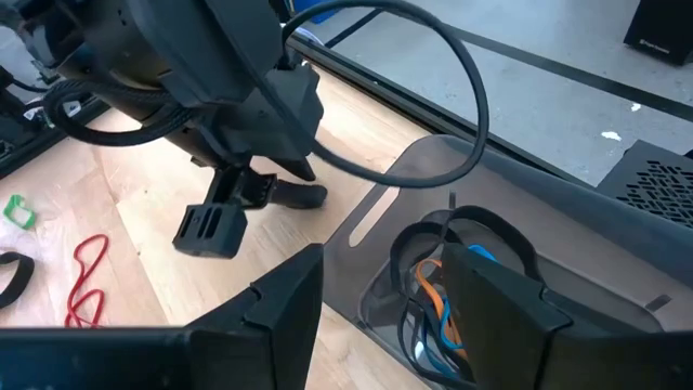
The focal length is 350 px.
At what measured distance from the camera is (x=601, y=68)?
1424 mm

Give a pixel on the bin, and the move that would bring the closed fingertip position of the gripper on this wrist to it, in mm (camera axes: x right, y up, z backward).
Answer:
[606,283], offset (162, -39, -122)

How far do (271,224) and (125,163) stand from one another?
0.823ft

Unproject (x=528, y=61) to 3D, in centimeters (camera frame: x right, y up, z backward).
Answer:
(80.9, 60.9, -155.6)

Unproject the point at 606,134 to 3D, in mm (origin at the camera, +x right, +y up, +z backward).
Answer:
(934, 225, -1251)

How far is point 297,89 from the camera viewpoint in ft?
0.70

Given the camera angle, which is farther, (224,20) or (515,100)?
(515,100)

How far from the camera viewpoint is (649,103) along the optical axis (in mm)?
1277

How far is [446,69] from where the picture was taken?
165.8 cm

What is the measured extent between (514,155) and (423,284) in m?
0.14

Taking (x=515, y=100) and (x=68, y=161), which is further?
(x=515, y=100)

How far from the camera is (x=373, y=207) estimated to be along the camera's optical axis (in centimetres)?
23.7

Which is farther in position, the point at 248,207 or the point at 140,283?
the point at 140,283

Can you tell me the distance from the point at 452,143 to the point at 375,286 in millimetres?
123

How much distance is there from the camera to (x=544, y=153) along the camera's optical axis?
127.6 centimetres

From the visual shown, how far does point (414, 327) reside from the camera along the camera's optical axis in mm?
227

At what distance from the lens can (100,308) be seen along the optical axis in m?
0.33

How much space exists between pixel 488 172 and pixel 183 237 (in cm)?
23.3
